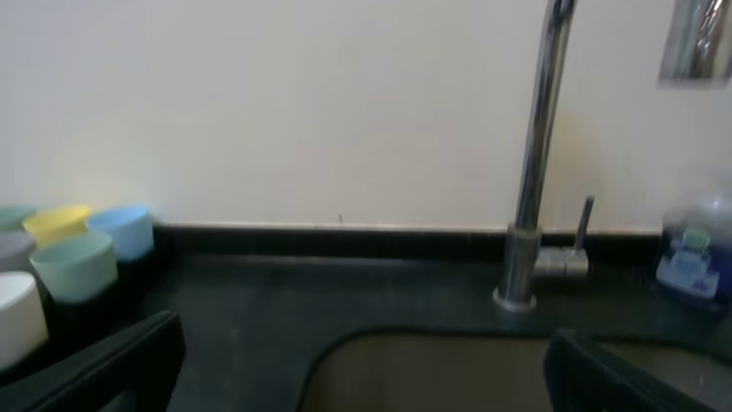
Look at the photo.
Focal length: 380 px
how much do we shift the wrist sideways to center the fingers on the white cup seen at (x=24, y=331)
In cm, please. 31.8 centimeters to the left.
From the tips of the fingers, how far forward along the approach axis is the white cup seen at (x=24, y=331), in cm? ~17.1 centimeters.
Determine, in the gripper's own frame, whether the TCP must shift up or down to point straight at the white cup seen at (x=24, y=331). Down.
